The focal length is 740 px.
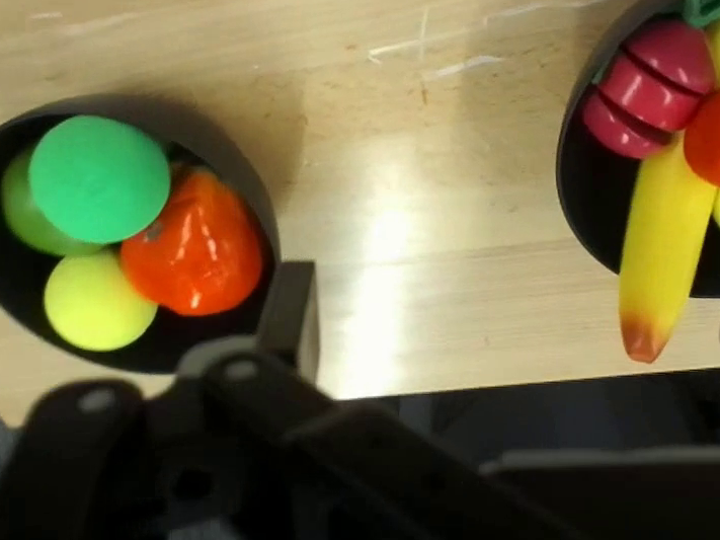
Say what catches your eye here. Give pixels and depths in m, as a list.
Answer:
- wooden table (415, 142): 0.414 m
- banana (666, 231): 0.333 m
- shiny red-orange pepper (197, 248): 0.389 m
- green ball (99, 178): 0.341 m

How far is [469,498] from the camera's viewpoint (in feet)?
0.257

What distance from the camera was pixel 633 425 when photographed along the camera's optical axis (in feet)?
4.552

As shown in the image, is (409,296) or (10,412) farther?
(10,412)

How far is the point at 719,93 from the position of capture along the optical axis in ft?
1.015

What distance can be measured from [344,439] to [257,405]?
0.059 feet

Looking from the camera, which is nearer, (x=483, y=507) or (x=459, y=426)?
(x=483, y=507)

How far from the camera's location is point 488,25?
367mm

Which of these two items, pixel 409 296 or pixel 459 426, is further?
pixel 459 426

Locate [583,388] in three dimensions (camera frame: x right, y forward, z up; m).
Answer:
(0.444, 1.444, -0.235)

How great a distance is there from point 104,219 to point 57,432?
0.267 meters

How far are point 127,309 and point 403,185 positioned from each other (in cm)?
17.0

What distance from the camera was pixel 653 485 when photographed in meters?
0.087

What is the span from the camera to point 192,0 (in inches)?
15.03

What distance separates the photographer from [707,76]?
0.305m

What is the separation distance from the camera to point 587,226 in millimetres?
374

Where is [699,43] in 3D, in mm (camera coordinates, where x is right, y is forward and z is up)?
(143, 303, 96)

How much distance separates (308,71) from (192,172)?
0.266ft
